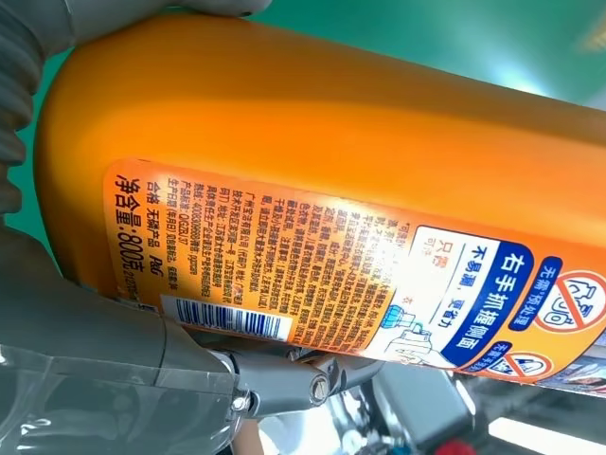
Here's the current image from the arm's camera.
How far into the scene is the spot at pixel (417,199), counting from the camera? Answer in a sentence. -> Seen from the camera, the spot at pixel (417,199) lies at a depth of 8.2 centimeters.
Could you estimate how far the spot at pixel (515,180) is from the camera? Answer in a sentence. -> Judging by eye, the spot at pixel (515,180) is 8.2 centimeters from the camera.
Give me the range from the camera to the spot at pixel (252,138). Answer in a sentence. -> The spot at pixel (252,138) has a depth from the camera of 7.9 centimeters.
